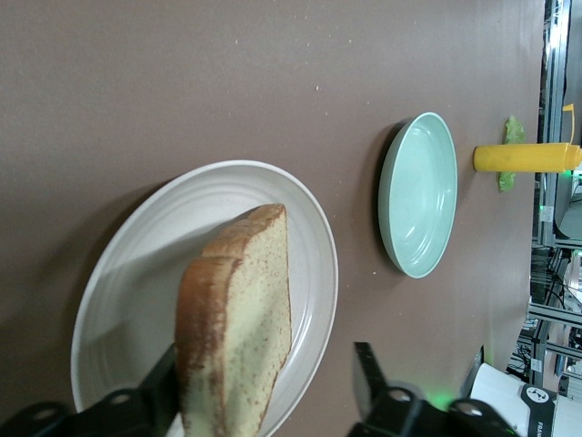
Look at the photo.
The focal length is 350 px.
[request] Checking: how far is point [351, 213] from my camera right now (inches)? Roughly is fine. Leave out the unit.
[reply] 14
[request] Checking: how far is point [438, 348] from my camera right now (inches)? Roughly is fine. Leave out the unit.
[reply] 23
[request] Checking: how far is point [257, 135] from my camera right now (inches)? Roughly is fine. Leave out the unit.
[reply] 10
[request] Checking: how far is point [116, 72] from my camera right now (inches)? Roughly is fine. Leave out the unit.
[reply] 7
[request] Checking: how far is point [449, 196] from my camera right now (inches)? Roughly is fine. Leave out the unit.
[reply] 20
